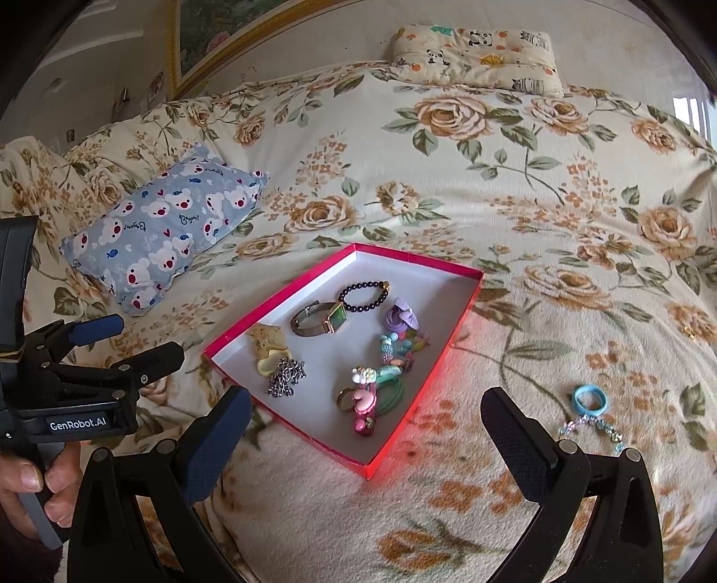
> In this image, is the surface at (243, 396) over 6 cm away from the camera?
yes
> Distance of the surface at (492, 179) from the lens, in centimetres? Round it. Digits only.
50
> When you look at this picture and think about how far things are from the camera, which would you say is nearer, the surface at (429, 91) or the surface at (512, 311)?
surface at (512, 311)
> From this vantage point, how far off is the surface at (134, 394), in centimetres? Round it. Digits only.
9
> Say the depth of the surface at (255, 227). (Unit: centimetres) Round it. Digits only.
69
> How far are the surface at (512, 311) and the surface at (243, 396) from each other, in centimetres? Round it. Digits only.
32
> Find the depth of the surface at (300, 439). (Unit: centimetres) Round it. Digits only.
21
